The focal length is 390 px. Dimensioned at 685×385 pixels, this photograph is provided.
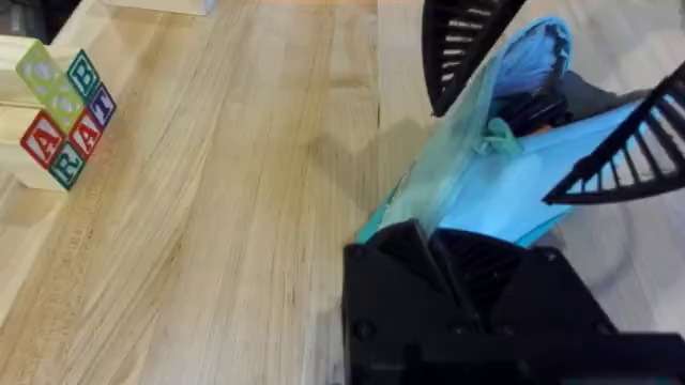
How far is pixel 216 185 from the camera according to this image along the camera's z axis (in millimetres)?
298

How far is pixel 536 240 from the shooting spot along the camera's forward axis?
0.920ft

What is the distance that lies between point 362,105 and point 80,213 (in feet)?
0.775

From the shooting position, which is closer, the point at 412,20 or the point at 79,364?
the point at 79,364

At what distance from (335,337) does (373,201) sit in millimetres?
103

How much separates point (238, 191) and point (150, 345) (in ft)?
0.384

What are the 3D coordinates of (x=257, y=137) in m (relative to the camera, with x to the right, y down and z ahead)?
(-0.068, -0.049, 0.324)

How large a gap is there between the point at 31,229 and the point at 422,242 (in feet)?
0.907

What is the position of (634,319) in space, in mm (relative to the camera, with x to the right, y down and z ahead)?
(192, 80, 255)

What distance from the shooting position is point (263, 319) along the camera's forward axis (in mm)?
248

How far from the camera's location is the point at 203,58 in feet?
1.221

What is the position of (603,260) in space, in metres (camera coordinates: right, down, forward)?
(0.186, 0.045, 0.277)

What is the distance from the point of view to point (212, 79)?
0.357m

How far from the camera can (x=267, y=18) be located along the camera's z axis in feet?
1.334

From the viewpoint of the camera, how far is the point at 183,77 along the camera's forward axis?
35.8 cm

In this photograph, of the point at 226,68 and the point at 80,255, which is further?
the point at 226,68

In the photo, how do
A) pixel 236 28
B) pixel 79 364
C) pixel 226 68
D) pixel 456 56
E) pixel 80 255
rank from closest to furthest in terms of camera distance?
pixel 456 56
pixel 79 364
pixel 80 255
pixel 226 68
pixel 236 28

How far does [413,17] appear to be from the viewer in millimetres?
416

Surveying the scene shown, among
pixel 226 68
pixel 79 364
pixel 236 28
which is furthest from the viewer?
pixel 236 28

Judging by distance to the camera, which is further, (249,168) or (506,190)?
(249,168)

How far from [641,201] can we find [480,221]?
17.6 centimetres

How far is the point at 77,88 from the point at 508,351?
0.322m

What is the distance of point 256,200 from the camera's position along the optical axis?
0.292m
